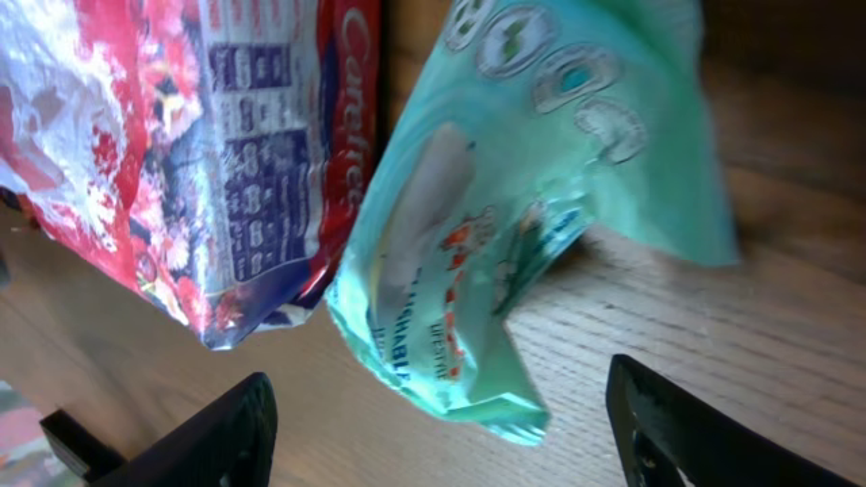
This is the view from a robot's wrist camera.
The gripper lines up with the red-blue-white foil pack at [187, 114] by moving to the left.
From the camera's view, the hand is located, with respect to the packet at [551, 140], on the left.
